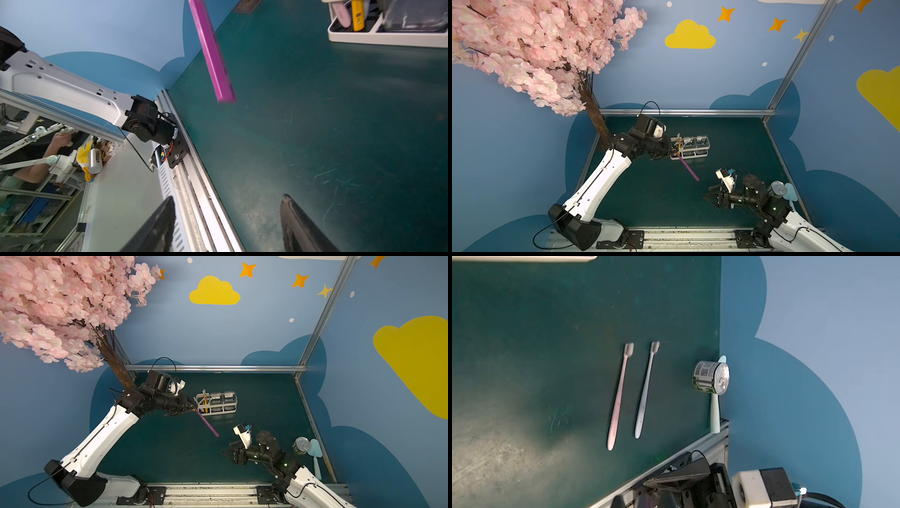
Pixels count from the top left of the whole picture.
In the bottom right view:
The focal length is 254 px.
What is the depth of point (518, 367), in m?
0.337
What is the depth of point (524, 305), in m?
0.335
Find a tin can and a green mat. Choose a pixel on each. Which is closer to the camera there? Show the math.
Tin can: pixel (712, 376), depth ~ 59.8 cm
Green mat: pixel (478, 342), depth ~ 30.3 cm
Depths: 30.3 < 59.8
Closer to the camera: green mat
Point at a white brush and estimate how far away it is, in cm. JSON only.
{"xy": [644, 390], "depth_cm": 51.0}
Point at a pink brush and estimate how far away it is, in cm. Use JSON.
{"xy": [618, 397], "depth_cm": 46.1}
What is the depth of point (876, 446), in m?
0.556
